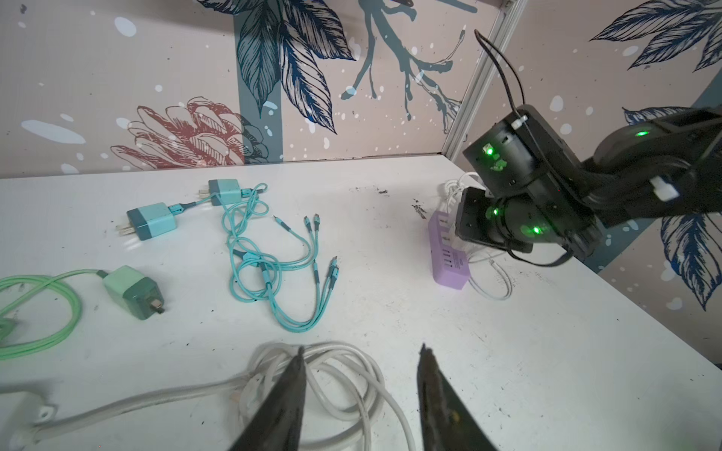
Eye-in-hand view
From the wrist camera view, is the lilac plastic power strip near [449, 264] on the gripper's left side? No.
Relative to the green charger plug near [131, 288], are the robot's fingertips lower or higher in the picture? In the picture, the robot's fingertips appear lower than the green charger plug near [131, 288].
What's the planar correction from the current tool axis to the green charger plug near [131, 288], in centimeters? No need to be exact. Aligning the claw with the green charger plug near [131, 288] in the gripper's frame takes 23 centimeters left and 9 centimeters down.
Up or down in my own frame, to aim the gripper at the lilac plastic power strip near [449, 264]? In the tool frame, the vertical direction toward the lilac plastic power strip near [449, 264] is down.
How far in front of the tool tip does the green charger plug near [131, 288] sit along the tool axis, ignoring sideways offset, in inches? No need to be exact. Close to 6 inches.
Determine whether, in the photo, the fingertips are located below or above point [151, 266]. The fingertips appear below point [151, 266] in the photo.
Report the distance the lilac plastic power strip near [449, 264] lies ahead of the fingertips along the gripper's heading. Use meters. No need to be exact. About 0.27 meters.
